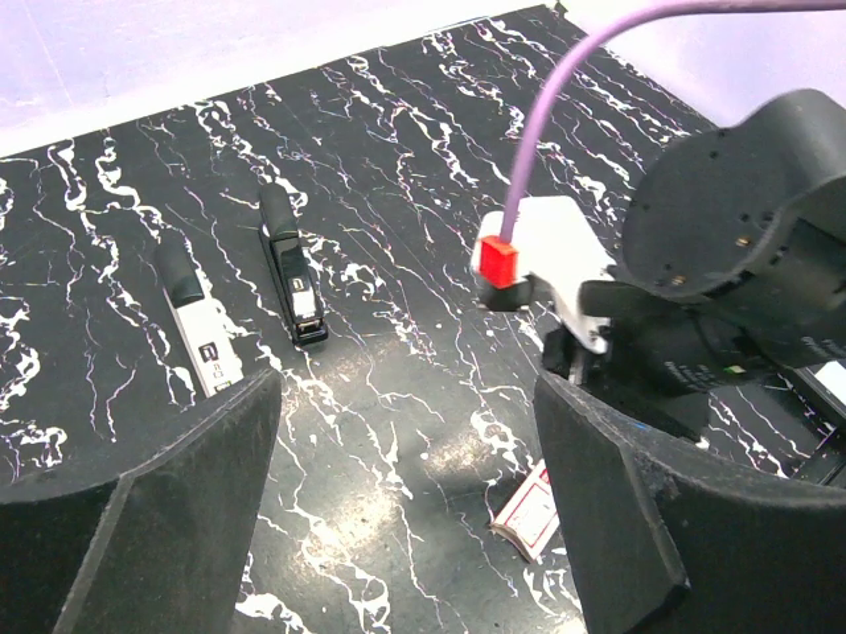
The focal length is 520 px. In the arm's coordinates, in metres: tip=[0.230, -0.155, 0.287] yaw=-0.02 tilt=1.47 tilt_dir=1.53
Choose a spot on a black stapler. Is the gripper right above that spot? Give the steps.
Black stapler: pixel (278, 231)
Spot straight below the gripper: (360, 556)
Offset right in the image: about -0.090 m
Offset up in the image: about 0.254 m
Image right, in the arm's axes = (cos(yaw), sin(yaw)) = (cos(-0.02), sin(-0.02)) = (1.000, -0.020)
Image up, in the arm's axes = (-sin(yaw), cos(yaw)) = (0.020, 1.000)
Move = offset right * image right + offset up * image up = -0.090 * (1.000, -0.020) + 0.254 * (0.020, 1.000) = (-0.085, 0.256) m
Goal = tip + move = (0.230, -0.155) + (-0.085, 0.256) = (0.145, 0.101) m
Length of the move = sqrt((-0.085)^2 + 0.256^2) = 0.270 m
Lined up (within 0.02 m)? 0.270 >= 0.02, so no
